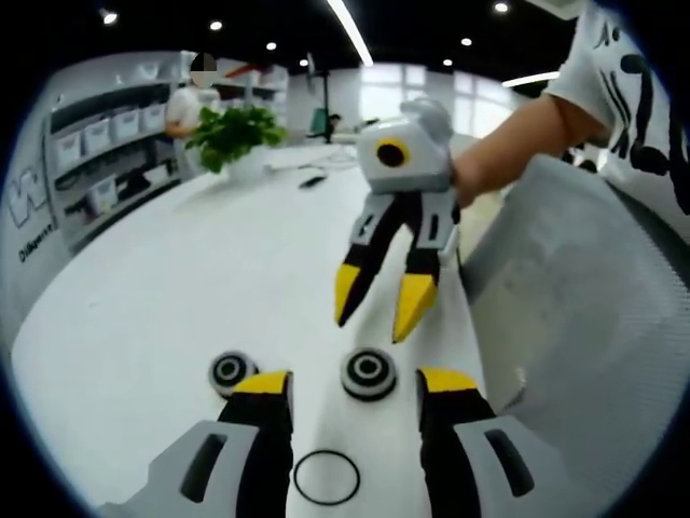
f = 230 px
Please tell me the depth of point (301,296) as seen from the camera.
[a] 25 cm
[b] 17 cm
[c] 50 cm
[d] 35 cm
a
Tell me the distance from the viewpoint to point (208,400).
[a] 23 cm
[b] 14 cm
b
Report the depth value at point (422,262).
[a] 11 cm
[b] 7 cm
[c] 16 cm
c
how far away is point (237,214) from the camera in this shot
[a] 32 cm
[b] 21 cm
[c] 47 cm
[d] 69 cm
c
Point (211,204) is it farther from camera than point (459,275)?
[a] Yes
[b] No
a
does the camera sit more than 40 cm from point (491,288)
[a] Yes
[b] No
b
